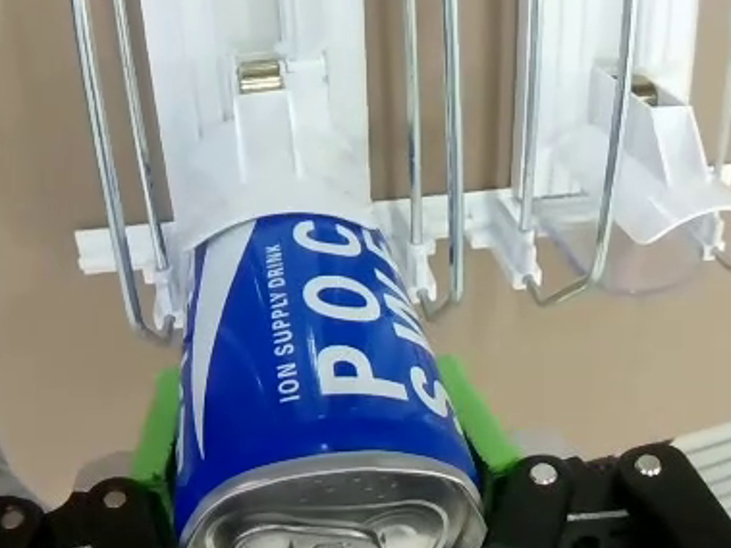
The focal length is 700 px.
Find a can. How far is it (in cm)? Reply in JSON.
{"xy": [328, 500], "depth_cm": 9.6}
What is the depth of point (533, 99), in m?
0.214
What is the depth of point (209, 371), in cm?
11.6
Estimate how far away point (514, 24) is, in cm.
20.7
